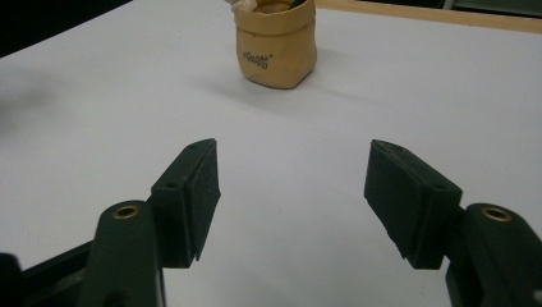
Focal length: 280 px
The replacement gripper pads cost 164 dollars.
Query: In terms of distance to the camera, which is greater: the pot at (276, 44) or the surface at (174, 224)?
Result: pot at (276, 44)
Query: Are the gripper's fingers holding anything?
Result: No, nothing
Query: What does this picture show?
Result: A dark two-fingered gripper is open over a mostly bare white table, with a tan pot-like container with dark markings near the far edge.
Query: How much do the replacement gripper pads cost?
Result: 164 dollars
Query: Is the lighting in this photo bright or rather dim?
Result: Rather dim
